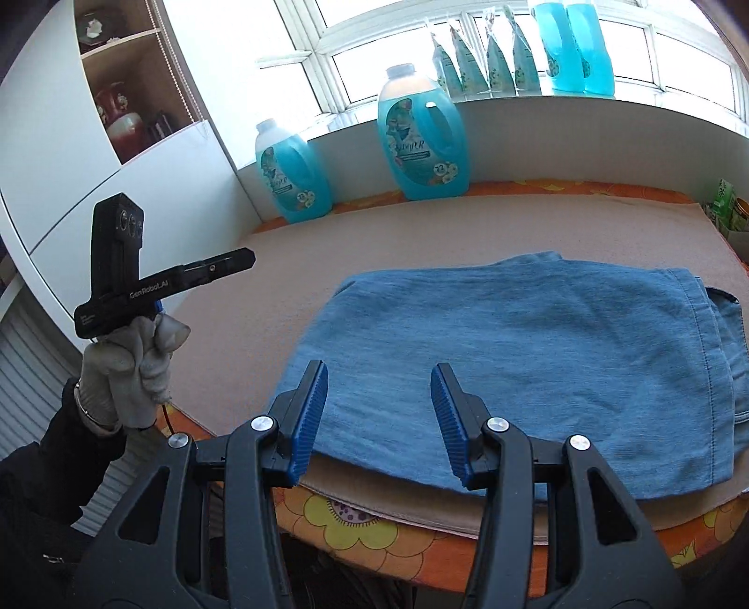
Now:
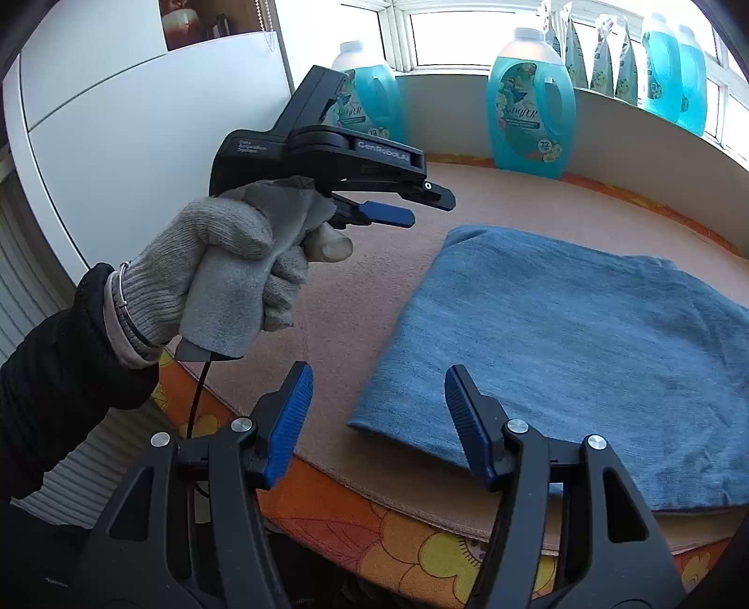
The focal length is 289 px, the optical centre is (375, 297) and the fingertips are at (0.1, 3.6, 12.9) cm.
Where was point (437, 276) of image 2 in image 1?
[314, 327]
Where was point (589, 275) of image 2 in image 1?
[447, 294]
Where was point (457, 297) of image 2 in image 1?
[326, 339]
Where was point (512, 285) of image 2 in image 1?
[371, 320]
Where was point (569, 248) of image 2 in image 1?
[431, 274]
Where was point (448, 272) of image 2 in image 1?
[321, 322]
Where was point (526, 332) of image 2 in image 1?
[376, 356]
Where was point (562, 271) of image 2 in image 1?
[421, 297]
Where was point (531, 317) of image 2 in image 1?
[382, 343]
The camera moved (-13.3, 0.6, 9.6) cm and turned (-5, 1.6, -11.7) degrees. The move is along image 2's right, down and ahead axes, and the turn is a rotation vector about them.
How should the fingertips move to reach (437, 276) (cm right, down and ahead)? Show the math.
Match in image 1: (314, 327)
Lens distortion: small
Corrected for the turn = (314, 327) rotated by (5, -1.6, 11.7) degrees = (304, 288)
Shift in x = 304 - 437 = -133 px
Pixels from centre = 304 - 375 = -71 px
Depth = (focal length * move right - pixels from centre * move ahead) / shift = (289 * (-13.3) - (-71) * 9.6) / (-133) = (-3843.7 - (-681.6)) / (-133) = -3162.1 / (-133) = 23.8 cm
Right of the camera = (x - centre x) * depth / focal length = (437 - 375) * 23.8 / 289 = 5.1 cm
Down from the camera = (y - centre y) * depth / focal length = (276 - 297) * 23.8 / 289 = -1.7 cm
Offset = (right, down, depth) - fingertips = (5.1, -1.7, 23.8) - (0.1, 3.6, 12.9) = (5.0, -5.3, 10.9) cm
If I closed now, would that point be between the fingertips? no
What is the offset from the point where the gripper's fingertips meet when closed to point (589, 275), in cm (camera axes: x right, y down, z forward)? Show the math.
Match in image 1: (447, 294)
Lens distortion: too large to triangulate
Estimated depth: about 21.9 cm
Right of the camera: about 20.3 cm
Down from the camera: about -2.1 cm
Offset = (right, down, depth) - fingertips = (20.3, -2.1, 21.9) - (0.1, 3.6, 12.9) = (20.2, -5.7, 9.0) cm
If I closed now, would that point be between the fingertips? no
